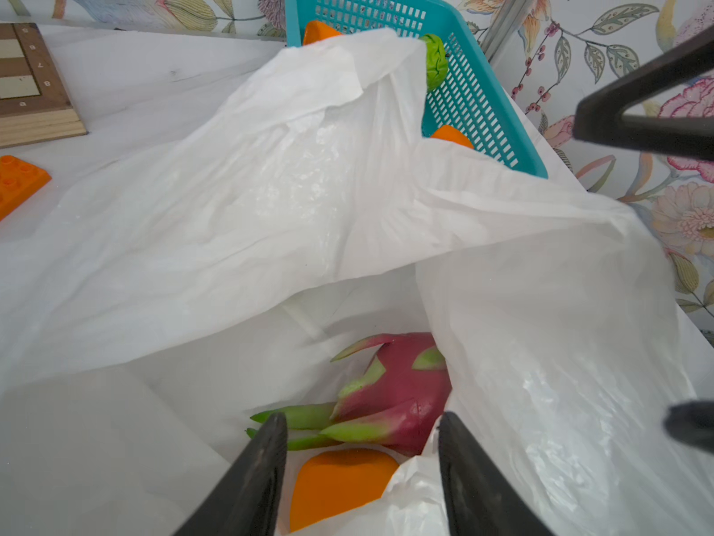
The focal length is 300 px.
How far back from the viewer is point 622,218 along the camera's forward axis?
0.097 metres

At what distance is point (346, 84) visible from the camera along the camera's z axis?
12.4 centimetres

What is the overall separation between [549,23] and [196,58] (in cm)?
64.9

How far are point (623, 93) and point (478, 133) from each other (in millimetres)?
301

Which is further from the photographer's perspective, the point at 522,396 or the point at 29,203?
the point at 29,203

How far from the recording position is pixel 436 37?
403mm

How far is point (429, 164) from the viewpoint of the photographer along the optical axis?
0.488 ft

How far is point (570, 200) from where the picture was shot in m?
0.105

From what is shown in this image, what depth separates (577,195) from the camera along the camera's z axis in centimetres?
10.6

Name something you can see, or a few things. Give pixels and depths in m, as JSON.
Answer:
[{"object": "dragon fruit", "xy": [396, 399], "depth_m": 0.202}, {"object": "orange fruit", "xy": [338, 483], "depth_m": 0.181}]

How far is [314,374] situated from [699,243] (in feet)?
2.057

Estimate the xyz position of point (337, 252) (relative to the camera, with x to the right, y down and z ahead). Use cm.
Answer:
(-1.1, -0.9, 17.8)

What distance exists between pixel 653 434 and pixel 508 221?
0.104 meters

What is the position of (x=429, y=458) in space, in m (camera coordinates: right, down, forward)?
(0.041, 0.100, 0.171)

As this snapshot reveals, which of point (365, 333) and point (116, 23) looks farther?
point (116, 23)

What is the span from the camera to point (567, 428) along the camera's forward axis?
0.460 feet

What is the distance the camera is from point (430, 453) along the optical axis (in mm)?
179
